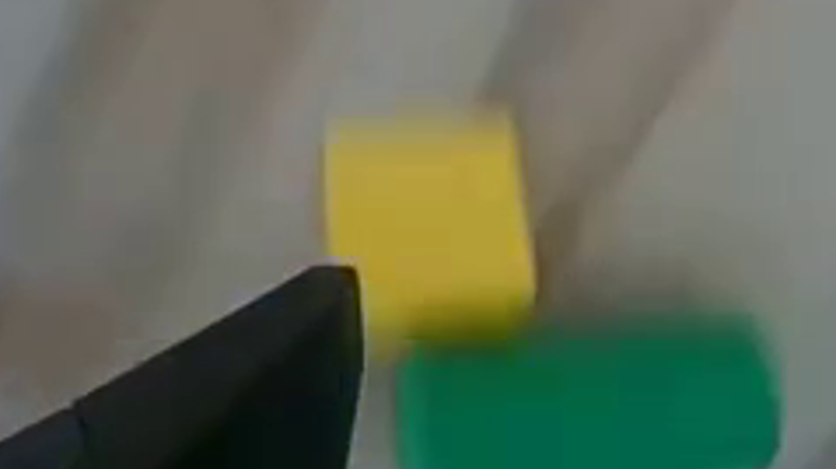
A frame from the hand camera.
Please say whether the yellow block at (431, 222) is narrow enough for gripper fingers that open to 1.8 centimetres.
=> no
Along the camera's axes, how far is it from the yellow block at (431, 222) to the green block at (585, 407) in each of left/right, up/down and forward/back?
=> 2.4 centimetres right, then 3.0 centimetres down, then 0.4 centimetres forward
